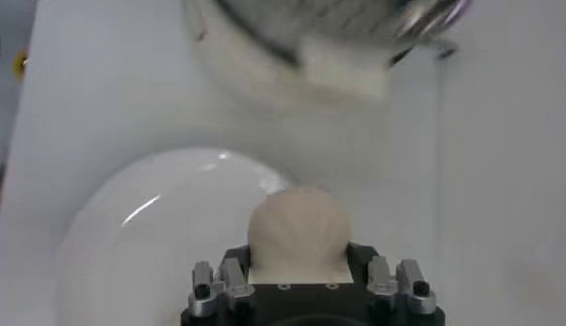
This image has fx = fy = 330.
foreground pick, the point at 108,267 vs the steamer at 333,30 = steamer at 333,30
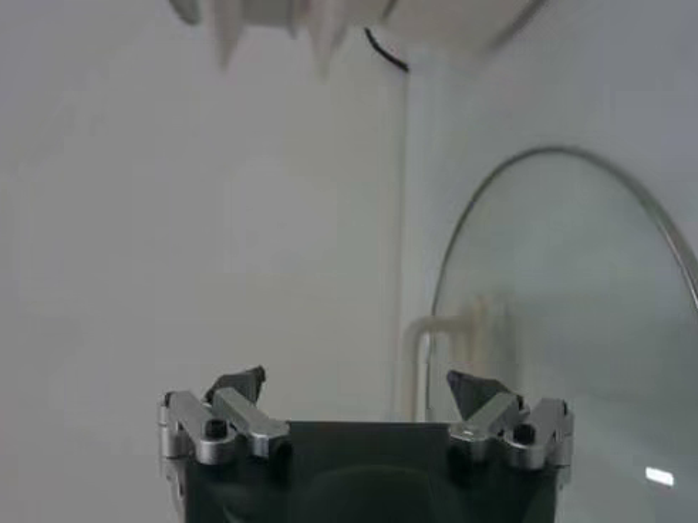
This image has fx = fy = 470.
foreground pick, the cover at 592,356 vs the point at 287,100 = cover at 592,356
